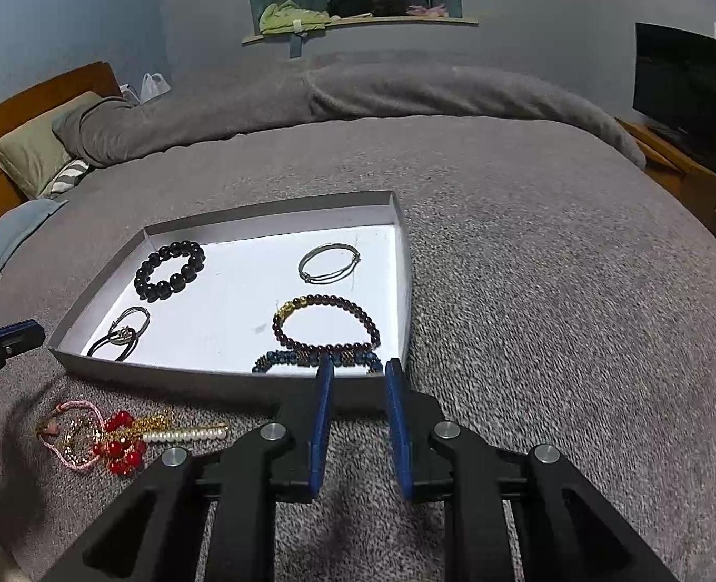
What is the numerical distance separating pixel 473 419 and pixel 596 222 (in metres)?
0.262

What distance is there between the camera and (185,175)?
550 millimetres

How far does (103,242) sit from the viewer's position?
15.78 inches

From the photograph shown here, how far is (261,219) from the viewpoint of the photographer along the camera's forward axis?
306 mm

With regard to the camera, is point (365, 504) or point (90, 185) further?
point (90, 185)

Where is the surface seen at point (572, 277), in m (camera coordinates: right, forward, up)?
(0.167, 0.212, 0.010)

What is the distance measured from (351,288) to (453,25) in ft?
7.587

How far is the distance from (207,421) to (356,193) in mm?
222

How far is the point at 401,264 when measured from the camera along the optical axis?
0.767 ft

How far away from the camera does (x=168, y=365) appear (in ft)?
0.668

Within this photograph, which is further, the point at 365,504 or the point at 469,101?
the point at 469,101

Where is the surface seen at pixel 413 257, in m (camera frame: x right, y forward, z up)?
(0.045, 0.260, 0.027)

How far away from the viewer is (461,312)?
0.206m

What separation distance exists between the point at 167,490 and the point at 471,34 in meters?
2.493

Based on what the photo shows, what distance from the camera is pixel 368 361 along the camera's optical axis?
18.6 cm

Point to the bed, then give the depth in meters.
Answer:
[544,241], 0.252 meters

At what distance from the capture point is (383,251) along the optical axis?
269 millimetres

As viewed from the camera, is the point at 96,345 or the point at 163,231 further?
the point at 163,231
